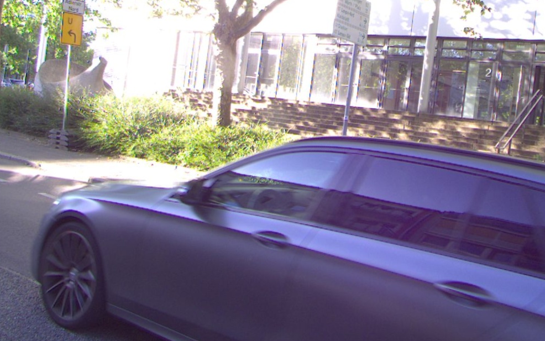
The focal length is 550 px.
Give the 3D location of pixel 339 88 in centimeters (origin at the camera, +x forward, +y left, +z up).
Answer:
(2685, -339, 391)

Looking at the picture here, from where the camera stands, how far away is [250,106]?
21112mm

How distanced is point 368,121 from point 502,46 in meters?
6.82

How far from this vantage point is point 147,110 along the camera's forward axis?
13.1 m

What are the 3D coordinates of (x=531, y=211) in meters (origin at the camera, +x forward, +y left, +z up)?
(2.25, -1.12, -0.17)

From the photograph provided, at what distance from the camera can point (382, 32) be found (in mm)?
22874

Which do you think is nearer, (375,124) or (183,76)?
(375,124)

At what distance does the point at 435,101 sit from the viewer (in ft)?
71.3

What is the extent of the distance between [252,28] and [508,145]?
7.98 metres

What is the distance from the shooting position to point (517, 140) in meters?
14.8

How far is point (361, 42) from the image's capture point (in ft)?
29.6

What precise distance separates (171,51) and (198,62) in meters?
2.16

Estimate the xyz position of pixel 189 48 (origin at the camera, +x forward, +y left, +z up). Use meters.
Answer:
(32.01, 4.68, 6.82)

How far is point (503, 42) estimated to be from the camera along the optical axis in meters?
20.0

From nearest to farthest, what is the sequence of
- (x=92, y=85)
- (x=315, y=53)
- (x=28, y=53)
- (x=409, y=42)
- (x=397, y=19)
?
(x=92, y=85) < (x=397, y=19) < (x=315, y=53) < (x=409, y=42) < (x=28, y=53)

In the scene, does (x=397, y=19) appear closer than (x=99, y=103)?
No

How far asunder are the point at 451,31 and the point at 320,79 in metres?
7.11

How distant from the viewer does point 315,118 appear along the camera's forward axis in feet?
62.7

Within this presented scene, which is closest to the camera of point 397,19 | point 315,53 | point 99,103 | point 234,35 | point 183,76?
point 234,35

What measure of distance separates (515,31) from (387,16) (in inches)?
218

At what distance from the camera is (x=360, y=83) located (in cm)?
2850

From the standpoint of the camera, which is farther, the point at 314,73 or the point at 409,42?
the point at 409,42

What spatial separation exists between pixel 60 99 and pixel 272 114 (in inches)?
290
